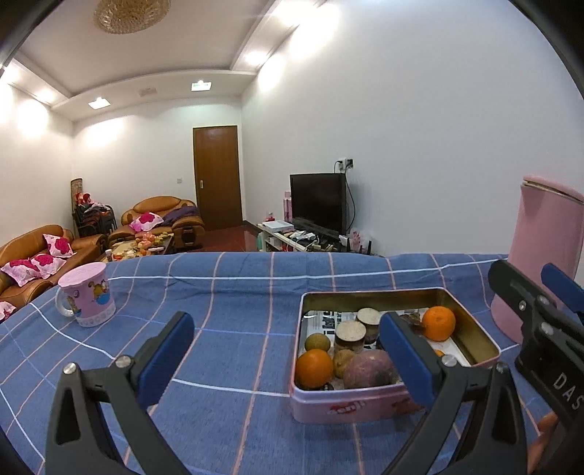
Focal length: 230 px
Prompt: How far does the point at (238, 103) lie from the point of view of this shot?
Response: 3787 mm

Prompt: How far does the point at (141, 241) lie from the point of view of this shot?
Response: 1794 mm

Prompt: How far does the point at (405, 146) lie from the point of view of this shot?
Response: 1064 mm

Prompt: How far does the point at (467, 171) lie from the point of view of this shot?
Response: 756 mm

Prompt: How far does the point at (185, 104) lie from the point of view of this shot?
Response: 3346 mm

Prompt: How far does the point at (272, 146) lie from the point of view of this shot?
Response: 2749 mm

